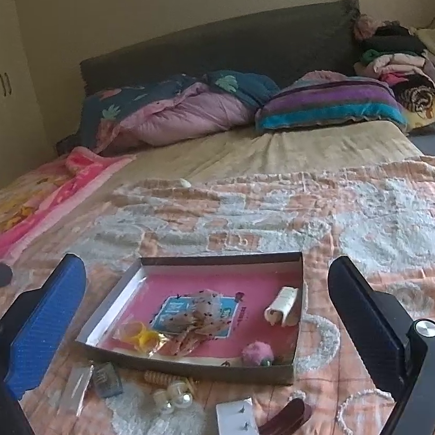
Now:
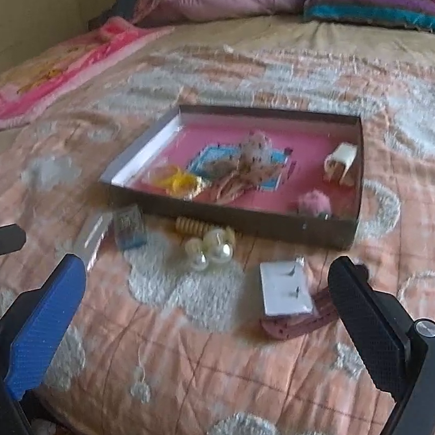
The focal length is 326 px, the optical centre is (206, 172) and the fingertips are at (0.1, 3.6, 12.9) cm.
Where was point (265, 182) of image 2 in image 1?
[216, 333]
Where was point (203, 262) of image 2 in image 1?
[169, 408]
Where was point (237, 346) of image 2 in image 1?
out of view
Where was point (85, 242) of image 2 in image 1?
[71, 393]
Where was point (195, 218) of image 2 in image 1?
[160, 371]
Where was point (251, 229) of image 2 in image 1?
[207, 377]
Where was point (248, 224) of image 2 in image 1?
[204, 374]
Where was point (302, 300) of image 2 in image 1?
[251, 432]
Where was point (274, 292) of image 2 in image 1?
[228, 428]
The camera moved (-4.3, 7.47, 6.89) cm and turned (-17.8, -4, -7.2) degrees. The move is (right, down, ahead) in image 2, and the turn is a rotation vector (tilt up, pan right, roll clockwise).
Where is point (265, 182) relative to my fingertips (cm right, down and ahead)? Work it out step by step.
Match in image 1: (216, 333)
Lens distortion: too large to triangulate
Depth by eye ≈ 35.9 cm
Right of the camera = (x − centre x) × depth / focal length = (265 − 206) × 35.9 / 326 = 6.5 cm
Down from the camera = (y − centre y) × depth / focal length = (182 − 172) × 35.9 / 326 = 1.1 cm
From the fingertips = (right, down, depth) − fingertips = (6.5, 1.1, 35.9) − (0.1, 3.6, 12.9) = (6.4, -2.5, 23.0) cm
Between the fingers? no
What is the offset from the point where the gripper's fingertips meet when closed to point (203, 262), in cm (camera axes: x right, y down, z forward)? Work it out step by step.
Match in image 1: (169, 408)
Lens distortion: too large to triangulate
Depth by eye ≈ 30.2 cm
Right of the camera ≈ -0.3 cm
Down from the camera ≈ 8.6 cm
From the fingertips = (right, down, depth) − fingertips = (-0.3, 8.6, 30.2) − (0.1, 3.6, 12.9) = (-0.4, 5.0, 17.3) cm
Between the fingers? no
